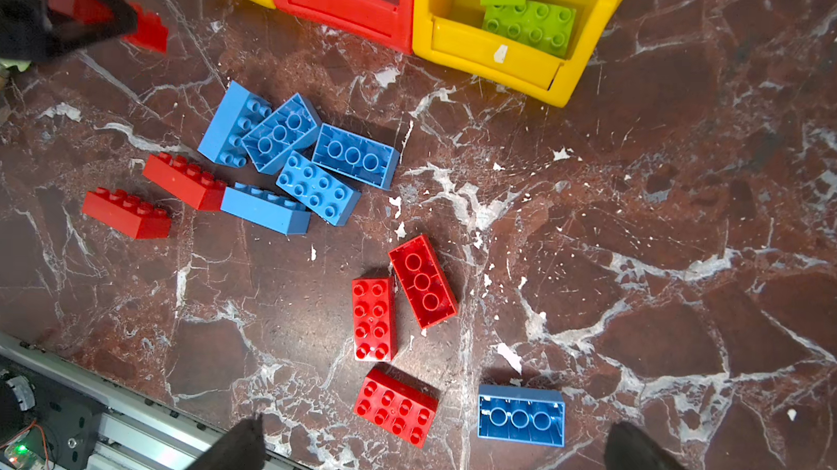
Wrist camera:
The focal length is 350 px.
In the picture, would the red lego @ column 392, row 404 be moved right or left to get to the blue brick @ column 520, row 412? -> right
Could the fingertips reach the yellow container @ column 451, row 40 only by traveling more than 50 centimetres in a straight line? Return a boolean. -> false
Which vertical direction in the frame gets the blue brick @ column 520, row 412 over to the yellow container @ column 451, row 40? -> up
Would the gripper's fingertips be short of the blue brick @ column 520, row 412 after a 28 centimetres push forward? Return a boolean. -> false
Given the red lego @ column 392, row 404, is the yellow container @ column 451, row 40 down or up from it in the picture? -> up
